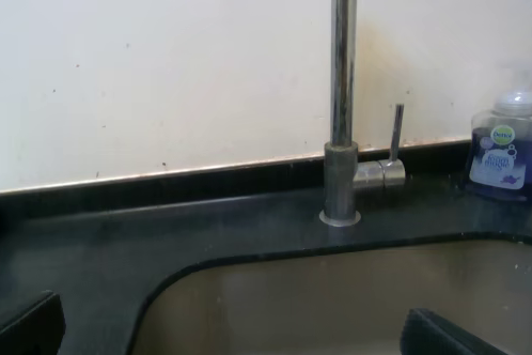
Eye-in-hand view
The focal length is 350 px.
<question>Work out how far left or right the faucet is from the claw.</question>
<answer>Right: 11.9 centimeters</answer>
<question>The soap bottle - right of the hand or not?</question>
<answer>Yes</answer>
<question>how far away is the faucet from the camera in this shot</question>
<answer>37.3 centimeters</answer>
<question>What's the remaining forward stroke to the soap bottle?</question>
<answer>31.0 centimeters</answer>
